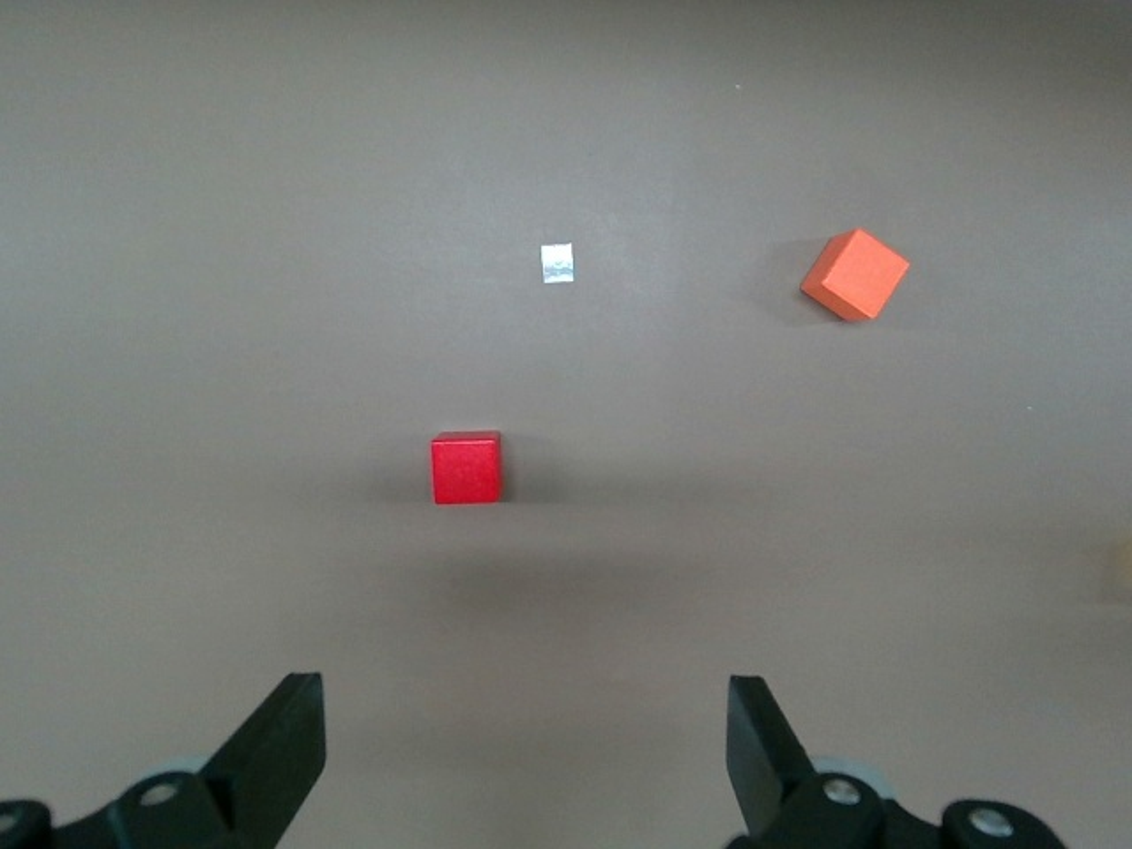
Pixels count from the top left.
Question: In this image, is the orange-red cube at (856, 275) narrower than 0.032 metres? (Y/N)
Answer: N

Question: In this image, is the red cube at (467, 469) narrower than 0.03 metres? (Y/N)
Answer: N

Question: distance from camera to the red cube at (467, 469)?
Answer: It's 0.52 metres away.

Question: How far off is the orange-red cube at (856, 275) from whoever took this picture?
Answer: Somewhere near 0.50 metres.

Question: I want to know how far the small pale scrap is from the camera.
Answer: Roughly 0.55 metres.

